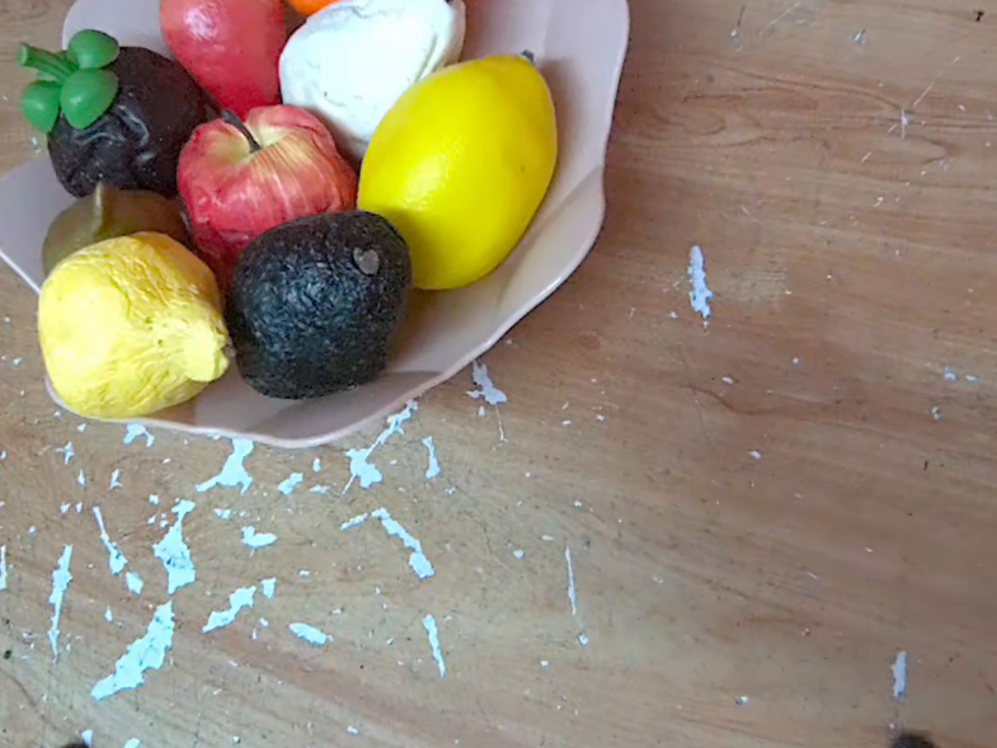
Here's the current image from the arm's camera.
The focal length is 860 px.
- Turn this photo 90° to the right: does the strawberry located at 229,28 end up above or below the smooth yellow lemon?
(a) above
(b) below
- a
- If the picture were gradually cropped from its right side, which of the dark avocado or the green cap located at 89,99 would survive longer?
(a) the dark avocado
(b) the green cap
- b
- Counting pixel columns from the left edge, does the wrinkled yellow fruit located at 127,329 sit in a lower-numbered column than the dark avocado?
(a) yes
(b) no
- a
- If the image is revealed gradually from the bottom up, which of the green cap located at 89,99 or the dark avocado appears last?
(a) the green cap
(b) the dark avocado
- a
